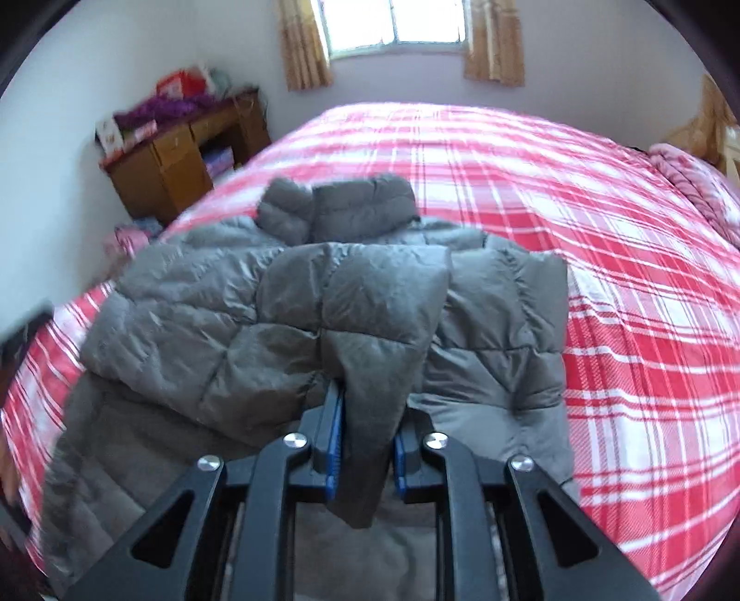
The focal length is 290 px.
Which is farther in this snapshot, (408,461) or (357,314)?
(357,314)

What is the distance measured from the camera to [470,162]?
1.419 ft

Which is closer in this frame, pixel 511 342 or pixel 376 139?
pixel 511 342

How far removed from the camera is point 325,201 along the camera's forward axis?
10.60 inches

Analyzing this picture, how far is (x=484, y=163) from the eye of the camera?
1.407ft

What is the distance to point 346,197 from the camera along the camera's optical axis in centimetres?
27.1

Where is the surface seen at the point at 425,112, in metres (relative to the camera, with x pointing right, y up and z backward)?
(0.221, 0.689, -0.769)

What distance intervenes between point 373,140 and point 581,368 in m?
0.62

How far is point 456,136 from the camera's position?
1.798 feet

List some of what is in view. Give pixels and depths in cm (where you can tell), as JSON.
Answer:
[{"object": "red plaid bedspread", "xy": [625, 278]}, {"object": "grey puffer jacket", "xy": [296, 296], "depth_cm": 15.3}]

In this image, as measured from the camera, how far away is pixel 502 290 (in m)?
0.17

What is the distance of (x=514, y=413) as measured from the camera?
0.14m

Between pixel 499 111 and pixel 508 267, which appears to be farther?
pixel 499 111

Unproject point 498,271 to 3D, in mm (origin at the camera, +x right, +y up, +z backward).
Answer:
(93, 29, -174)

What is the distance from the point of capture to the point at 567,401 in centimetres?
16.4

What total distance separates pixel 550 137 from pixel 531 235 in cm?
64.2

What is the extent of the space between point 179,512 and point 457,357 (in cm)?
14.9

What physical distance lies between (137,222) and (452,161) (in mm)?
1650
